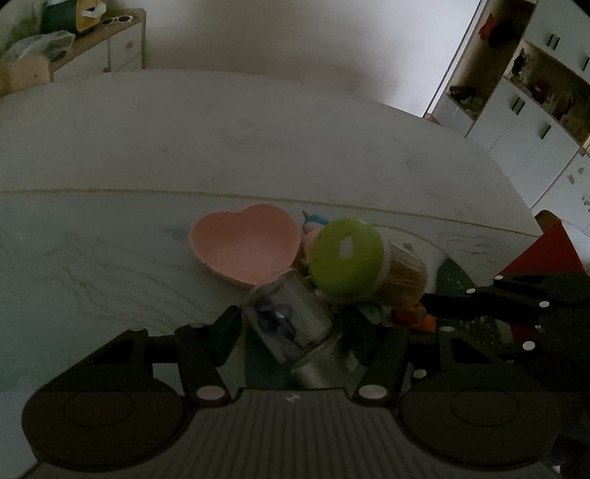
Query: Who is nearer to the camera, the point at (104, 211) or the point at (495, 143)? Tell me briefly.
Result: The point at (104, 211), it seems.
Query: Which is further into the scene, the point at (247, 358) or the point at (500, 335)? Tell me briefly.
Result: Probably the point at (500, 335).
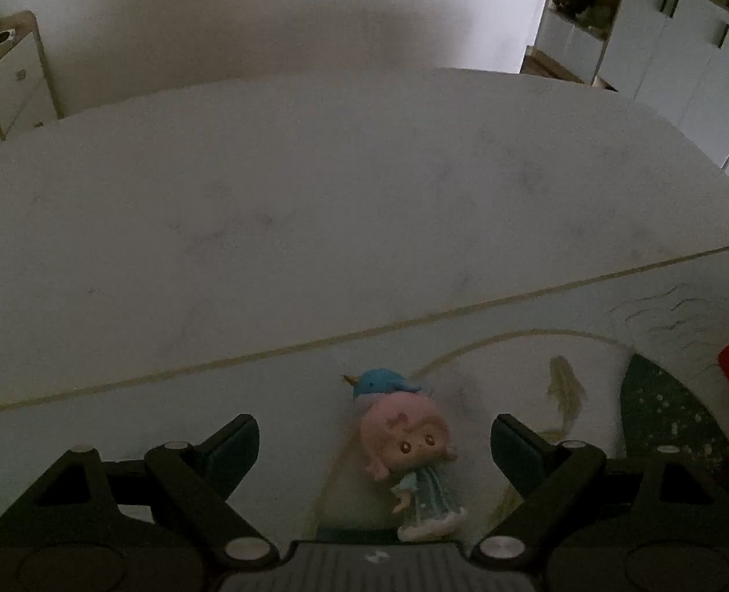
Query: Who is nearer to the camera, the point at (214, 264) or the point at (50, 457)? Tell me briefly.
Result: The point at (50, 457), it seems.
Query: Which is further into the scene, the point at (669, 32) or the point at (469, 114)? Tell me briefly.
Result: Probably the point at (669, 32).
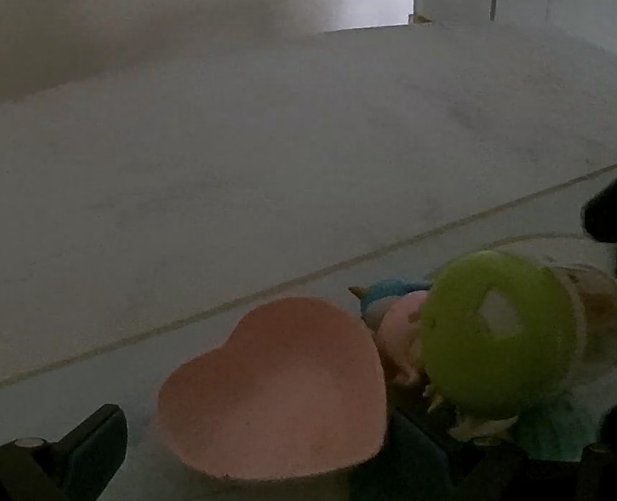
Query: Who is nearer to the camera, the point at (46, 261) or the point at (161, 373)? Tell me briefly.
Result: The point at (161, 373), it seems.
Query: Which is further into the scene, the point at (418, 162) or the point at (537, 299)? Tell me briefly.
Result: Probably the point at (418, 162).
